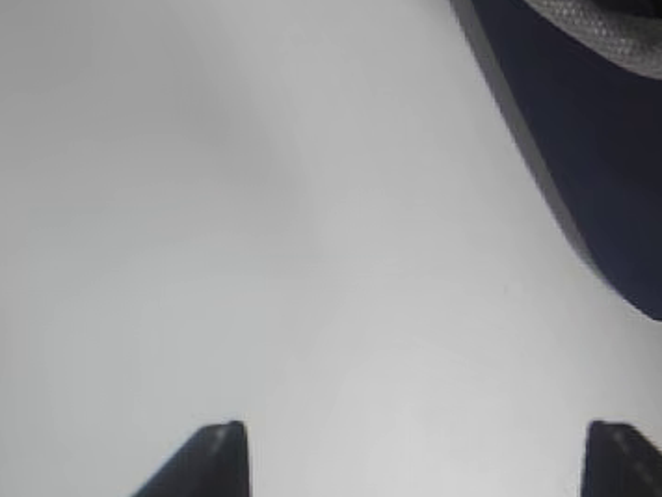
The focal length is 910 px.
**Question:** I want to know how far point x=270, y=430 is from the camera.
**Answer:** 390 millimetres

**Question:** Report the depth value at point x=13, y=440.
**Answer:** 392 millimetres

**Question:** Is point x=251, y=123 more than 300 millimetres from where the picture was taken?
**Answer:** yes

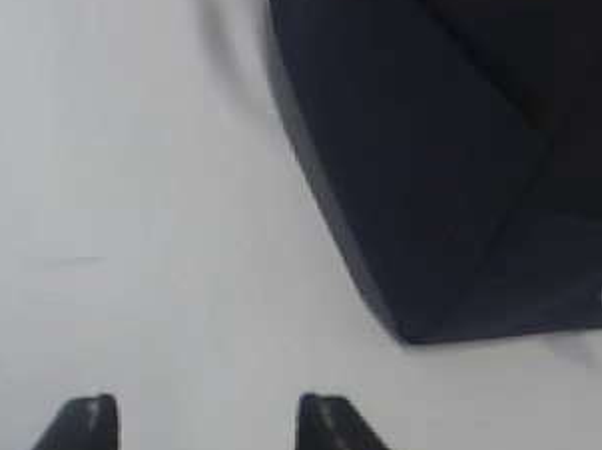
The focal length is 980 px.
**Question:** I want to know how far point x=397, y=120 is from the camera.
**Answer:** 436 millimetres

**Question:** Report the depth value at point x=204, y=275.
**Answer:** 469 millimetres

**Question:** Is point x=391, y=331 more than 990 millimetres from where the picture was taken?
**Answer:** no

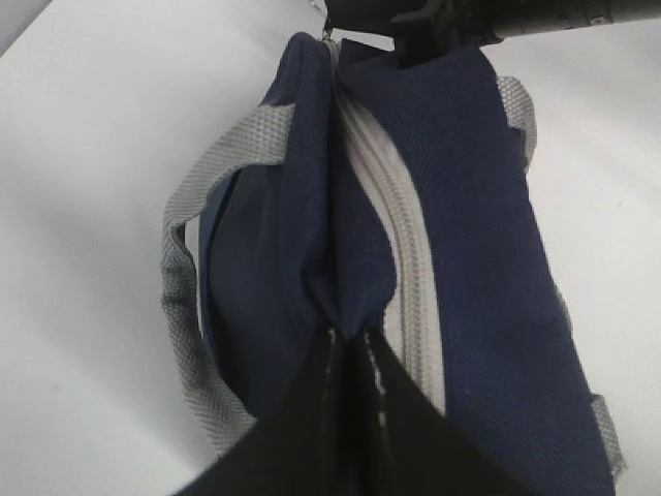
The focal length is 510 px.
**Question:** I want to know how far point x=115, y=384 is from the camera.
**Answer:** 368 millimetres

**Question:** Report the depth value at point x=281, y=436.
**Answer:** 75 millimetres

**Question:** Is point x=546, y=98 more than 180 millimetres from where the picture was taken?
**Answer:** yes

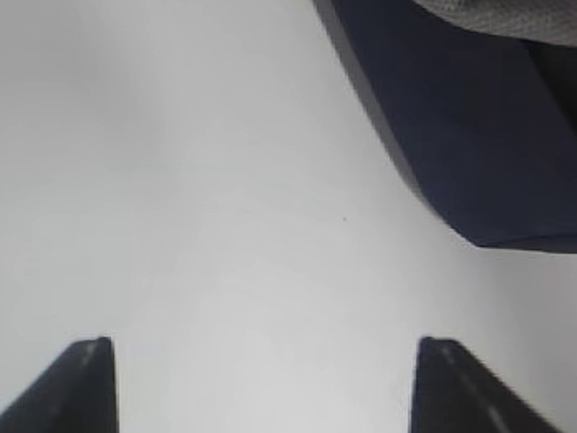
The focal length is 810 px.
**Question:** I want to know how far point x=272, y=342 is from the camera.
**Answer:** 395 millimetres

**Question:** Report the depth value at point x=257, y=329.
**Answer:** 393 millimetres

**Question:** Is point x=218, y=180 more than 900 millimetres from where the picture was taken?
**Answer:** no

